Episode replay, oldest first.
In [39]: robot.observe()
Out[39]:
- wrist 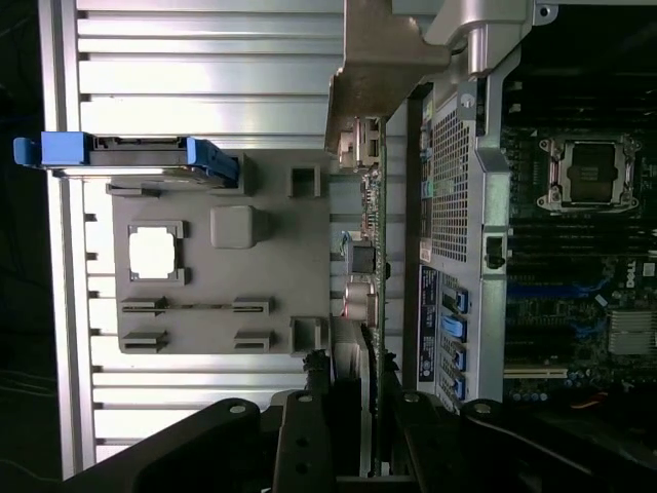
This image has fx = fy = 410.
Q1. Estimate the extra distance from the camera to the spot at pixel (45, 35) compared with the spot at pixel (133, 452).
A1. 12.5 inches

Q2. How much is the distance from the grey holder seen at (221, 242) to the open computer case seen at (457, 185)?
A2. 6.8 inches

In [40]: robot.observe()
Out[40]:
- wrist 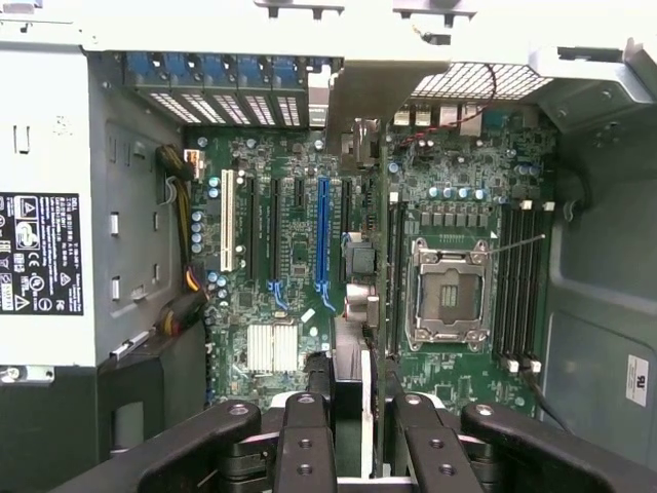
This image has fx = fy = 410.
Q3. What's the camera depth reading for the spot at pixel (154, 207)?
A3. 11.6 inches

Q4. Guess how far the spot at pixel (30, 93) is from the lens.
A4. 8.0 inches

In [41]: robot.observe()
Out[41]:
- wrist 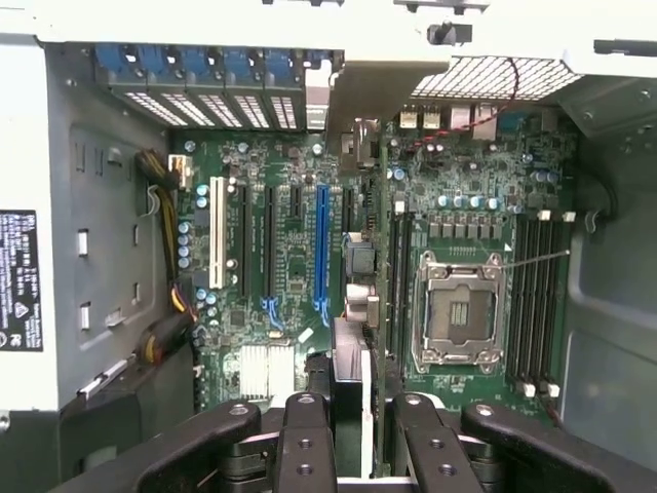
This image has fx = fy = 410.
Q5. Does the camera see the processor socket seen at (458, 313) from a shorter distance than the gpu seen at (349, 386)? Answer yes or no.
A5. no

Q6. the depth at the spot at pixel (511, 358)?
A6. 13.3 inches

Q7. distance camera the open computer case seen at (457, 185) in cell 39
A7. 11.6 inches

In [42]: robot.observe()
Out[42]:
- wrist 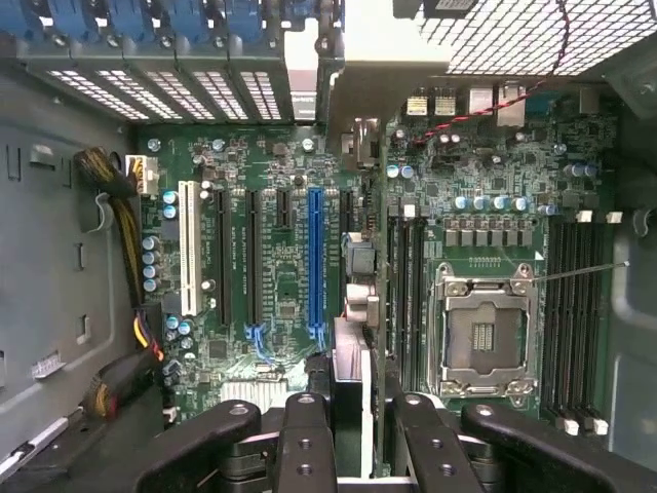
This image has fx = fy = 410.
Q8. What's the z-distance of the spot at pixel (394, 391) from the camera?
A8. 4.7 inches

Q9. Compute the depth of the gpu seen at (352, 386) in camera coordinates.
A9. 4.7 inches

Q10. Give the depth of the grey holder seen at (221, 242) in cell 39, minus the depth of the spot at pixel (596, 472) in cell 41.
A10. 7.5 inches

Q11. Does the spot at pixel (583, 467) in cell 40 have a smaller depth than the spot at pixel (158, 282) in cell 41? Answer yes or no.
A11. yes

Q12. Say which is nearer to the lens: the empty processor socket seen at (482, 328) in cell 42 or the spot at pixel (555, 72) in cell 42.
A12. the spot at pixel (555, 72) in cell 42

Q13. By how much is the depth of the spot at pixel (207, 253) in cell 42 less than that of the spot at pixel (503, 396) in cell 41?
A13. 3.0 inches

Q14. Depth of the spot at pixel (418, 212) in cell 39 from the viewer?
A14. 15.6 inches

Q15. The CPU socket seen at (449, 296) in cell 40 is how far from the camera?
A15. 14.3 inches

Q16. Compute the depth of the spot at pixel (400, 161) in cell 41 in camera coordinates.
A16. 12.8 inches

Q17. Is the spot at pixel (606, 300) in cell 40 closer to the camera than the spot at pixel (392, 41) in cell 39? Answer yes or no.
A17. no

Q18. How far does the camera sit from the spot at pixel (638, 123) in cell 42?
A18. 10.1 inches

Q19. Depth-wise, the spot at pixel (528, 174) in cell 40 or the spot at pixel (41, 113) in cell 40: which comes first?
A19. the spot at pixel (41, 113) in cell 40

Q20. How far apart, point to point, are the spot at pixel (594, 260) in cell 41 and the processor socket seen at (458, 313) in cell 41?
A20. 4.4 inches

